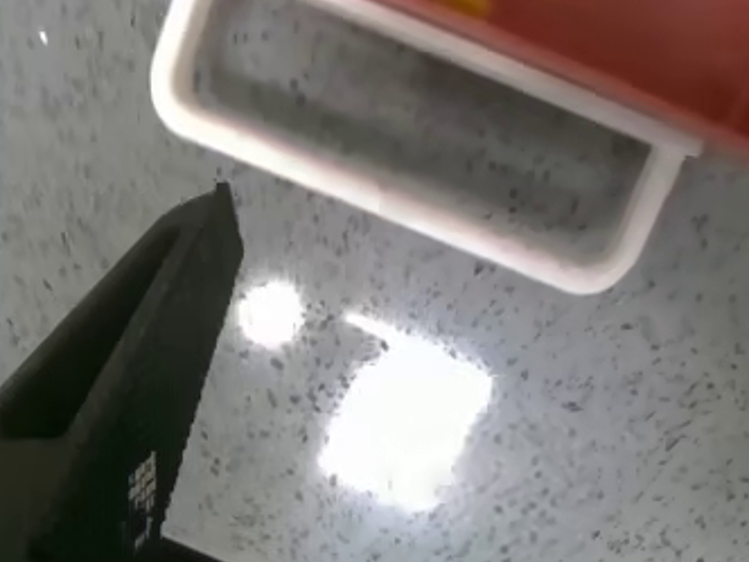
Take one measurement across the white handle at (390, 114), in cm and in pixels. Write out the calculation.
True size ~ 14.8 cm
Edge pixels: (163, 23), (653, 220)
Size in pixels = sqrt((653 - 163)**2 + (220 - 23)**2) = 528 px
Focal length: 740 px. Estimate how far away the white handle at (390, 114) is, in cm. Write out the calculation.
Depth = focal length * true size / size in pixels = 740 * 14.8 / 528 = 20.7 cm
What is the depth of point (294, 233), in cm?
25.0
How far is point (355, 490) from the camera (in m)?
0.264
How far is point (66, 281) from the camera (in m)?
0.253
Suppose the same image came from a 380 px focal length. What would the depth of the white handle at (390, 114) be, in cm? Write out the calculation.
Depth = focal length * true size / size in pixels = 380 * 14.8 / 528 = 10.7 cm
